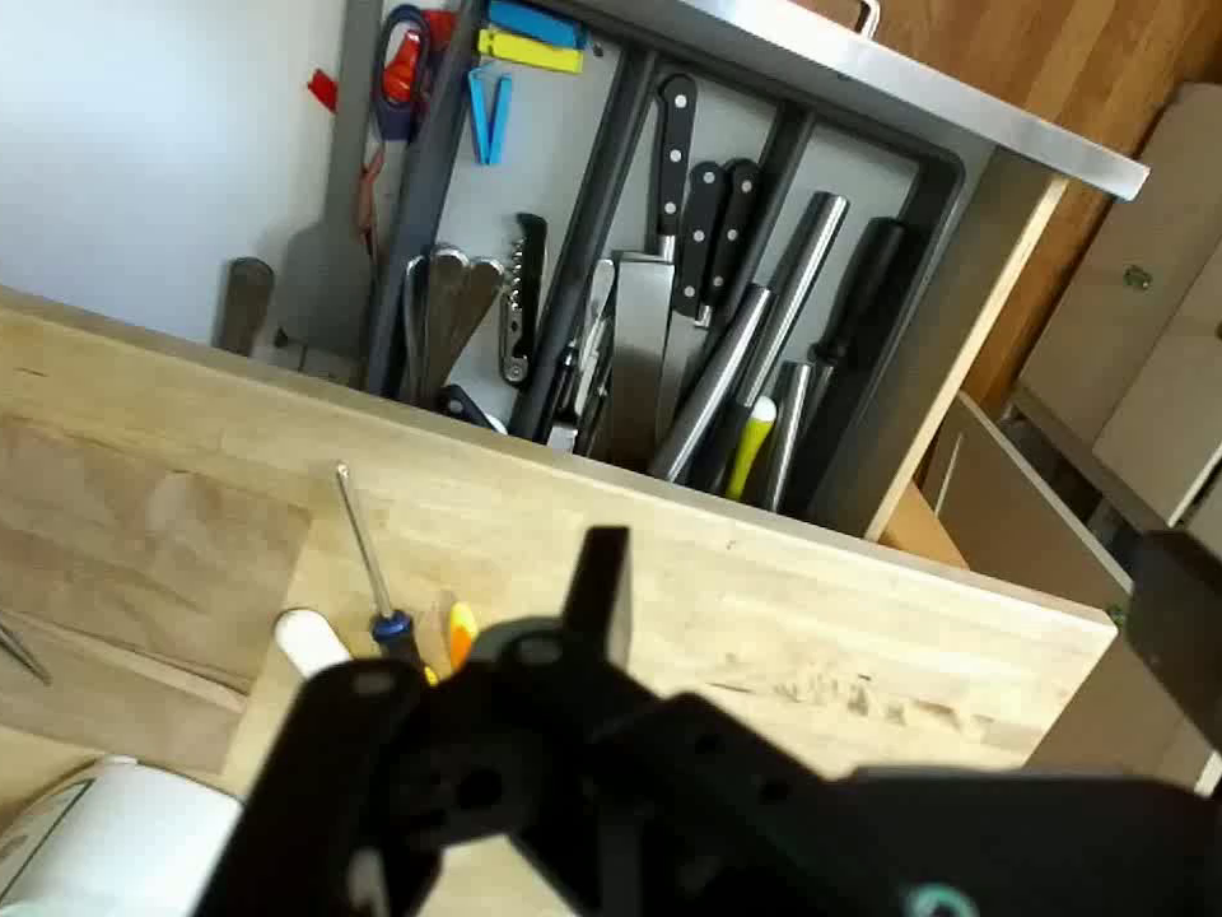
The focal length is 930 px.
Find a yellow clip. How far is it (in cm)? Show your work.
Pixel: (505, 46)
Edges: (479, 39), (581, 64)
Size in the image = sqrt((581 - 479)**2 + (64 - 39)**2) = 105 px
Physical size ~ 6.2 cm
Depth = focal length * physical size / size in the image = 930 * 6.2 / 105 = 54.9 cm
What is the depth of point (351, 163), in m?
0.601
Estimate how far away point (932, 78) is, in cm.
50.7
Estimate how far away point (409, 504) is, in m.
0.517
